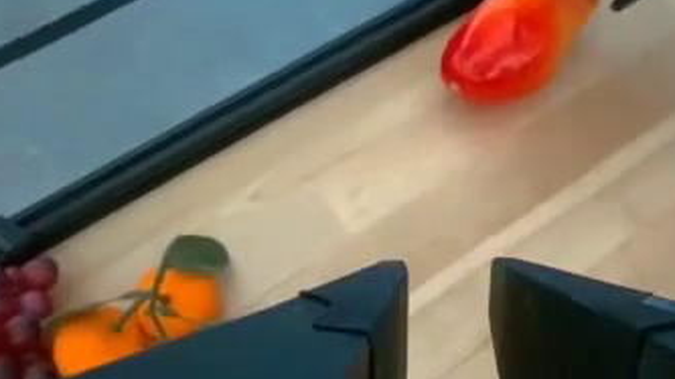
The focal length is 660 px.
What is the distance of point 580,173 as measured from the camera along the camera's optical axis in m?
0.377

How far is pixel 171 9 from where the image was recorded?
1647 millimetres

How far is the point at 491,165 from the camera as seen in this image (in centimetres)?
38.8

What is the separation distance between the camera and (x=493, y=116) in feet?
1.332

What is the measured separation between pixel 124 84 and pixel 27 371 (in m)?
1.295

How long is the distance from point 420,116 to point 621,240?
0.464 feet

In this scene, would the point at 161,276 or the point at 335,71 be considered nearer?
the point at 161,276

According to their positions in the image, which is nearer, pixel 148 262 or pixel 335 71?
pixel 148 262

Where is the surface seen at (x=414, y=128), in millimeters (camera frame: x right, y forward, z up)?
(49, 409, 38)

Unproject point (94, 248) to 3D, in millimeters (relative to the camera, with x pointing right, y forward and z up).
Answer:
(-140, 390, -34)

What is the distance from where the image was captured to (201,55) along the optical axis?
155.4 centimetres

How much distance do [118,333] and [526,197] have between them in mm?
228

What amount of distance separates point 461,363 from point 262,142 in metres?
0.183

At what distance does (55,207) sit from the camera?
1.274ft

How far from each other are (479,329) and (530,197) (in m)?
0.086

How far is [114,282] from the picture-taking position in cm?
37.7

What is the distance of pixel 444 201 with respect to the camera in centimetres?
37.8

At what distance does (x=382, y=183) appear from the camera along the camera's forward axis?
391mm

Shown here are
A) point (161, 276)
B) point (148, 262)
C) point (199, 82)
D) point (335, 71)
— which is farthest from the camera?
point (199, 82)

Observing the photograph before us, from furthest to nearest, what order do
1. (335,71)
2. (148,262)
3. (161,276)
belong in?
(335,71) → (148,262) → (161,276)

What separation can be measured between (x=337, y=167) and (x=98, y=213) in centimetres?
14.4

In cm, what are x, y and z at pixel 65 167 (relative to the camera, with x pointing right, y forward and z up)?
(-56.9, 142.0, 4.7)

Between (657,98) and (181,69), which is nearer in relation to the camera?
(657,98)
